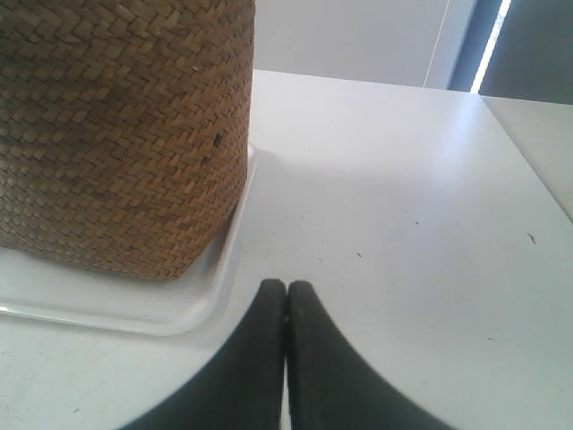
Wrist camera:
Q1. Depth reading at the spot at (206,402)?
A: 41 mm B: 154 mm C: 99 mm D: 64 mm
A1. D

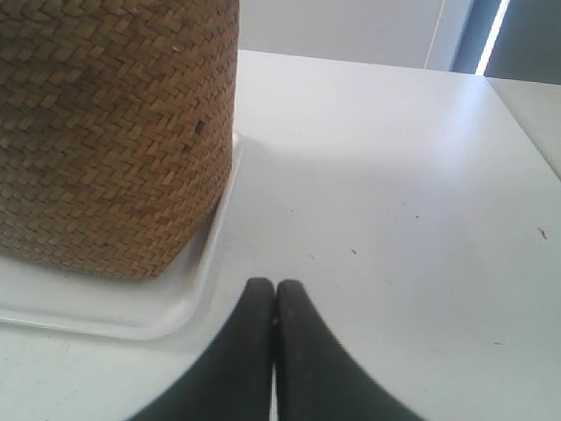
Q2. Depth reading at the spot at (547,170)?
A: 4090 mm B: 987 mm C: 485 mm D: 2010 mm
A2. C

